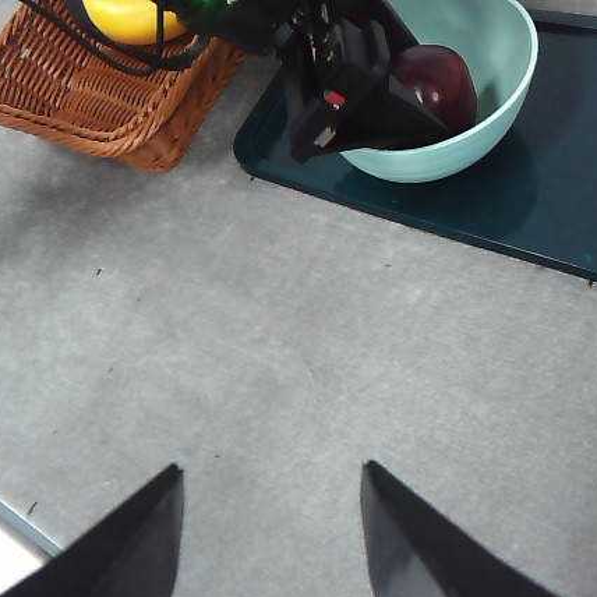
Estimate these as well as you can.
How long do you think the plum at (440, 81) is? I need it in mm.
Roughly 49 millimeters at its longest.
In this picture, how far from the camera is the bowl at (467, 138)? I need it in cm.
30.7 centimeters.
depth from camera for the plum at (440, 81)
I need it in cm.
I'd estimate 32.2 centimeters.
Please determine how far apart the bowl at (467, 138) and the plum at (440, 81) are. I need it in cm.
Roughly 3.8 centimeters.
